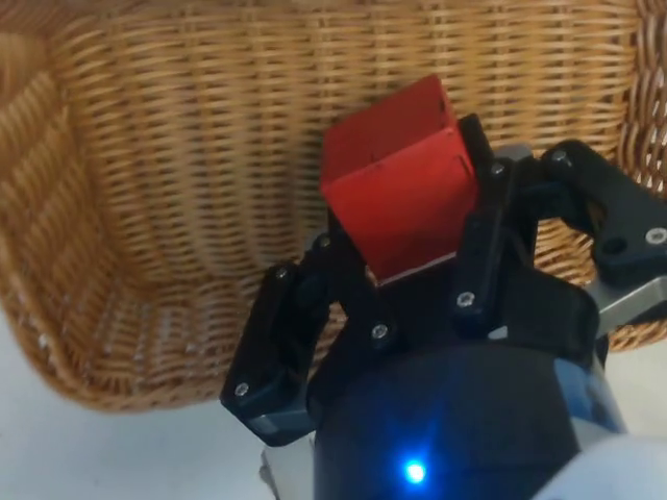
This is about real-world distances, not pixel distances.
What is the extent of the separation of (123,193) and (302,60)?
0.321 ft

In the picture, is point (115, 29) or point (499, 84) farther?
point (499, 84)

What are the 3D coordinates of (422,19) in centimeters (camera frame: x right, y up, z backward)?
(3.5, 9.6, -25.3)

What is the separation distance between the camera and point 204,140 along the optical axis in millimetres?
269

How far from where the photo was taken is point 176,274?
31.1 centimetres

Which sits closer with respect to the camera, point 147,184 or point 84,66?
point 84,66

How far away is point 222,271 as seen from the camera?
1.027 feet

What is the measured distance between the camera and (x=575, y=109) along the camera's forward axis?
283 mm

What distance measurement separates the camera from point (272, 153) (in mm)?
277

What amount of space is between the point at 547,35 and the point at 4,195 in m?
0.218

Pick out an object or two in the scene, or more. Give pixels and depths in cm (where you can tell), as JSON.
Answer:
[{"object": "red block", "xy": [401, 192]}, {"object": "basket", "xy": [157, 208], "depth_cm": 28.6}]

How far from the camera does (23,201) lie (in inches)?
9.35

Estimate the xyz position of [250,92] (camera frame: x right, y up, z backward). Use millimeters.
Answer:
(-35, 69, -260)

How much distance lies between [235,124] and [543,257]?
0.171 meters

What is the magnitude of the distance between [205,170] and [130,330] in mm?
85

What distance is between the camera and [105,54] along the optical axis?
0.801 ft

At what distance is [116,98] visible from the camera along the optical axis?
255 mm
